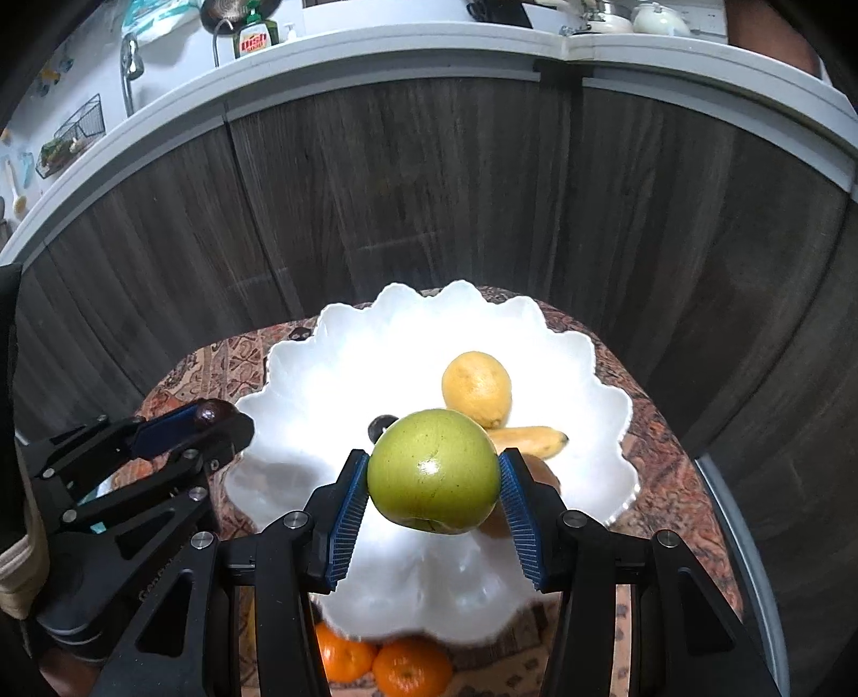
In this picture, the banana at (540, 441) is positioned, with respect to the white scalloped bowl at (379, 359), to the right.
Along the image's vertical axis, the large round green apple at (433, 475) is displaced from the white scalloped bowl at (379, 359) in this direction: down.
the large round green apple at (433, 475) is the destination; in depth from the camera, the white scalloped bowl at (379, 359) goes closer
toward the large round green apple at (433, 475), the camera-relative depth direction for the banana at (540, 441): closer
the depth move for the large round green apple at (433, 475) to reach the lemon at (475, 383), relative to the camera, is farther
